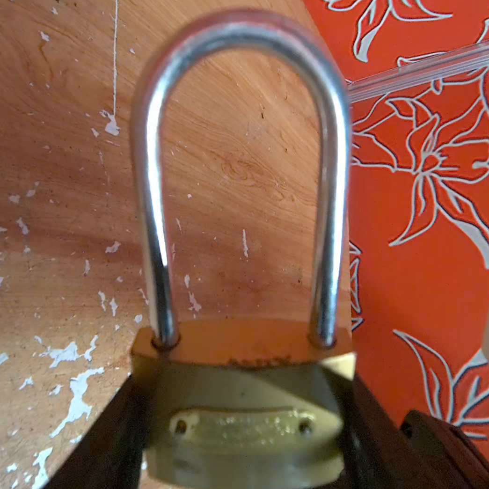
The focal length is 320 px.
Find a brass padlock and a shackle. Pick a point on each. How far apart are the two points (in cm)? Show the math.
Brass padlock: pixel (243, 384), depth ≈ 7.3 cm
Shackle: pixel (265, 31), depth ≈ 5.8 cm
Offset across the image ≈ 6.9 cm
Depth offset = 7.3 - 5.8 = 1.5 cm
Total distance = √(offset across the image² + depth offset²) = √(6.9² + 1.5²) = 7.1 cm
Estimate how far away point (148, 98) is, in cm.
6.2
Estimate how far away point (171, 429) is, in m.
0.076
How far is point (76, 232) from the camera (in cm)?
18.8
